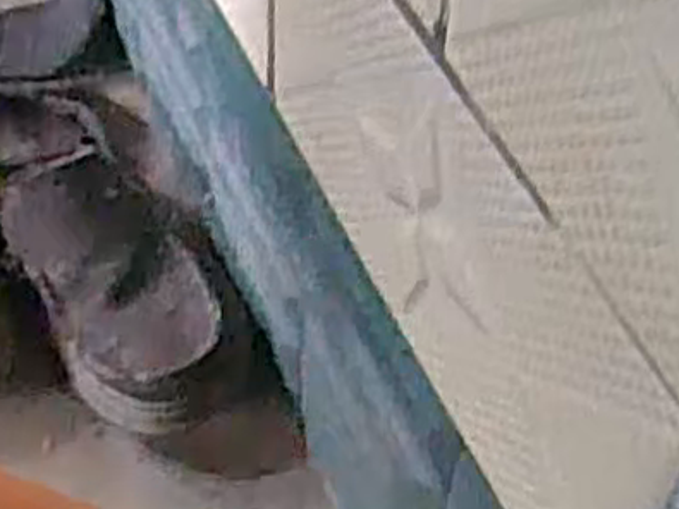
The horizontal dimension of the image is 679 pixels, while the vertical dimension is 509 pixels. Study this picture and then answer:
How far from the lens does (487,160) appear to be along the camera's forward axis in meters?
0.327

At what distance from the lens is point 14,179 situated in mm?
701

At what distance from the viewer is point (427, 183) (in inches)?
14.74

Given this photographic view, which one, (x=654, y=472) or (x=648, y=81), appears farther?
(x=654, y=472)

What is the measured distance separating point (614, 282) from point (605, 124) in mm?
40

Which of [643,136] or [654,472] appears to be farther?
[654,472]

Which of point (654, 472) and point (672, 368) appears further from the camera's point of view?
point (654, 472)

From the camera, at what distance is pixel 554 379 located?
0.328 meters

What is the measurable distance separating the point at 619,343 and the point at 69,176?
469 mm

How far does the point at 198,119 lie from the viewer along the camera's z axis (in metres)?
0.656

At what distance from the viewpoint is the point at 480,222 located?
0.343 meters

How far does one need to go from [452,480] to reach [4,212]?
350mm

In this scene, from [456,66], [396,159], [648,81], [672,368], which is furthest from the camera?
[396,159]

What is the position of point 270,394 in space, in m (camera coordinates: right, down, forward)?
(-0.038, 0.077, 0.651)

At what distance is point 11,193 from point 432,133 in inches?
15.48

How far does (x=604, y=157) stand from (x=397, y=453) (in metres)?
0.236

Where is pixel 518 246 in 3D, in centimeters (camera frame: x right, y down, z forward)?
(4.9, -0.2, 32.6)

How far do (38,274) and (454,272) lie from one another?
34.8cm

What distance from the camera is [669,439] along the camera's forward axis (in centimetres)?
27.9

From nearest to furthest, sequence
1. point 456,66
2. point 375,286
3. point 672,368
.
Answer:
point 672,368 < point 456,66 < point 375,286

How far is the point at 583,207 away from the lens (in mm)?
281

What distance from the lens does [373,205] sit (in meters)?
0.427

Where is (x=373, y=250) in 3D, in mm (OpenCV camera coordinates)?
(13, -2, 439)
